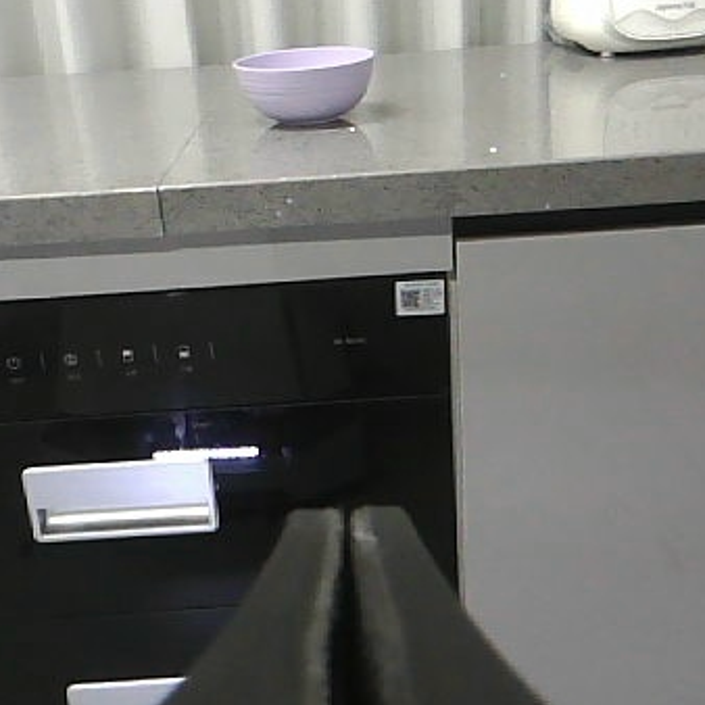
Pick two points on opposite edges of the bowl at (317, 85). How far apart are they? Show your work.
Real span ≈ 11.6 cm
Edges: (240, 85), (368, 85)
Span in pixels = 368 - 240 = 128 px
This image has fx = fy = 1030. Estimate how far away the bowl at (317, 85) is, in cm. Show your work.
Depth = focal length · real span / span in pixels = 1030 · 11.6 / 128 = 93.3 cm
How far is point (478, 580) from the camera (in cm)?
94.3
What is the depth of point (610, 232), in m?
0.805
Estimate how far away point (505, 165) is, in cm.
78.0
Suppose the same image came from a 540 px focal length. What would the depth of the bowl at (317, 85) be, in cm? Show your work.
Depth = focal length · real span / span in pixels = 540 · 11.6 / 128 = 48.9 cm
